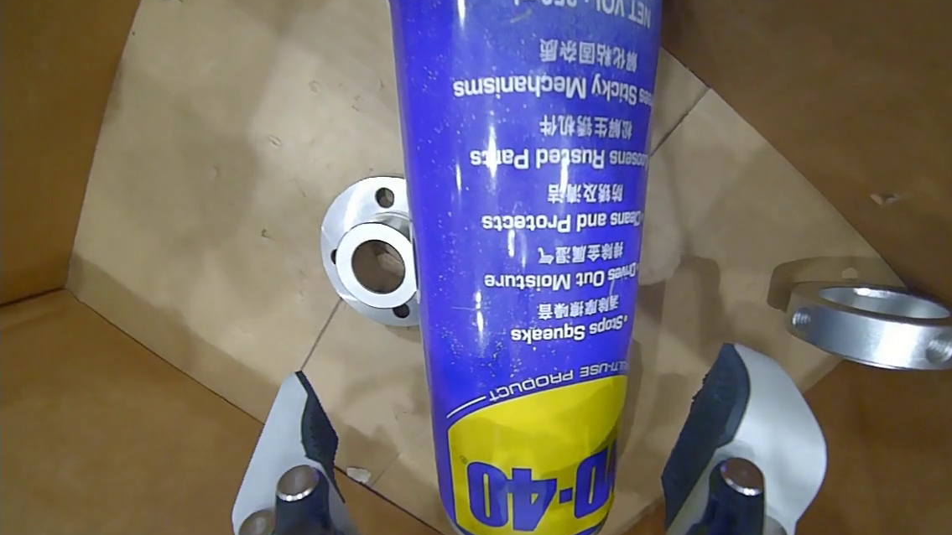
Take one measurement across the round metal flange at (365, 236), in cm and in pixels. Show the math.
Actual span ≈ 5.3 cm
Endpoints: (360, 180), (374, 319)
Span in the image = √((374 - 360)² + (319 - 180)²) = 140 px
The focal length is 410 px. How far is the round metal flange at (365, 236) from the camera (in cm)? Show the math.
Distance = focal length × actual span / span in the image = 410 × 5.3 / 140 = 15.5 cm
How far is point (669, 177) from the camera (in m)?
0.141
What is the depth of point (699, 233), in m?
0.148
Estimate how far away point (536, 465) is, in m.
0.103
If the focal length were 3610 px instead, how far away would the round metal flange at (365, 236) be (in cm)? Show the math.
Distance = focal length × actual span / span in the image = 3610 × 5.3 / 140 = 136.7 cm
